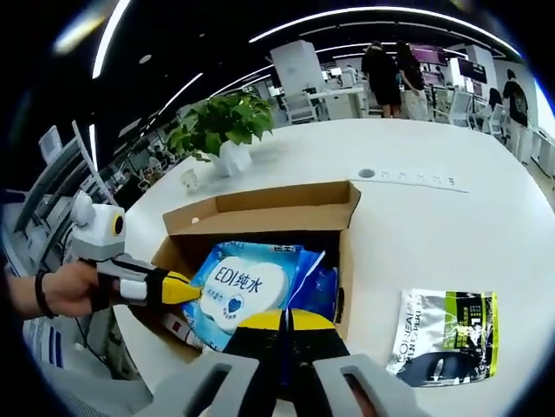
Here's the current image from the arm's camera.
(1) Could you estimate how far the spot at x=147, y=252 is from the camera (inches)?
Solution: roughly 17.8in
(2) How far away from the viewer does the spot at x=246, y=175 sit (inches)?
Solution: roughly 23.3in
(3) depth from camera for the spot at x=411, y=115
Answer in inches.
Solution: roughly 70.2in
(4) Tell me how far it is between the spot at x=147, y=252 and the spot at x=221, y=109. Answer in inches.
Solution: roughly 19.7in
